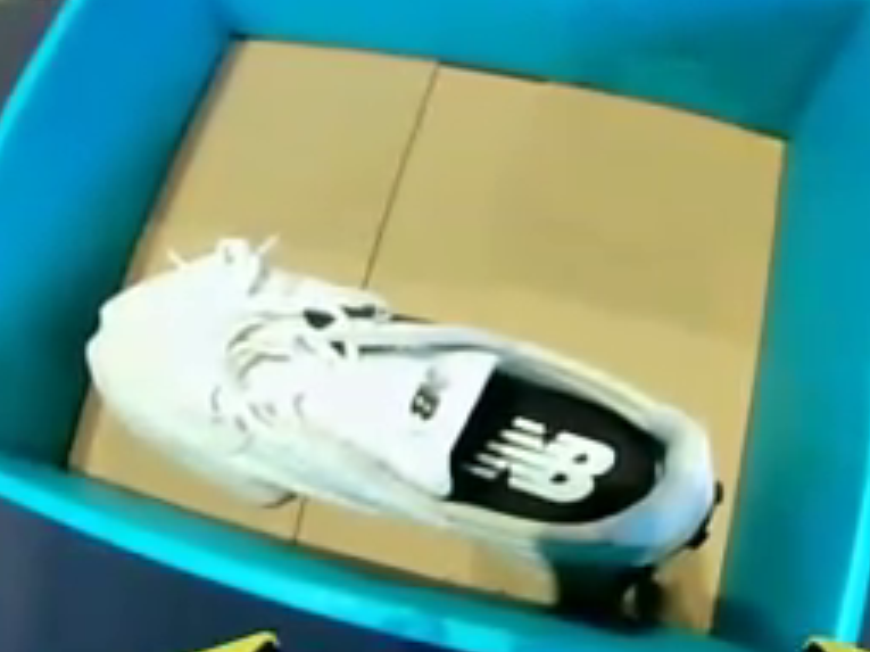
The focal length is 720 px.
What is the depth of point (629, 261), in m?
0.375
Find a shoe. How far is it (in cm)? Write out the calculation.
Position in the image: (278, 384)
Endpoints: (370, 510), (438, 324)
Size in pixels = √((438 − 370)² + (510 − 324)²) = 198 px
Physical size ≈ 7.1 cm
Distance from the camera = focal length × physical size ÷ size in pixels = 720 × 7.1 ÷ 198 = 25.8 cm
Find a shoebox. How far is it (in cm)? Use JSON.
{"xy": [626, 121], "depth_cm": 39.2}
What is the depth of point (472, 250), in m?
0.372
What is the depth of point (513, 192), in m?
0.380
